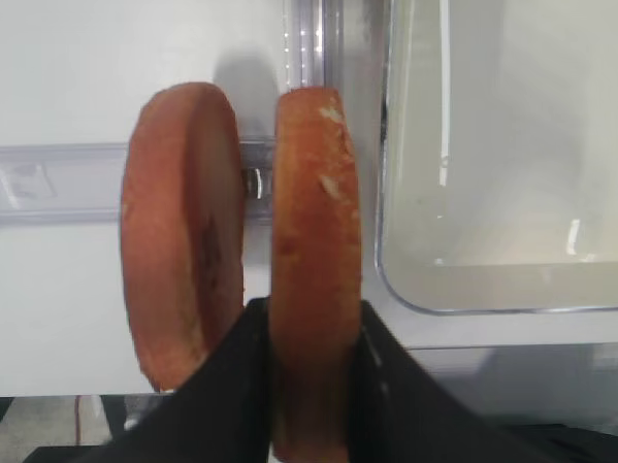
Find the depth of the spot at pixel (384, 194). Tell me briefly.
Roughly 210 mm.
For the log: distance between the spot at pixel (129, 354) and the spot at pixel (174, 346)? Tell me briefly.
139 mm or so.
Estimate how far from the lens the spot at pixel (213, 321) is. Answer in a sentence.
The camera is 136 mm from the spot at pixel (213, 321).
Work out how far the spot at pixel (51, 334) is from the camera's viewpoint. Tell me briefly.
About 245 mm from the camera.
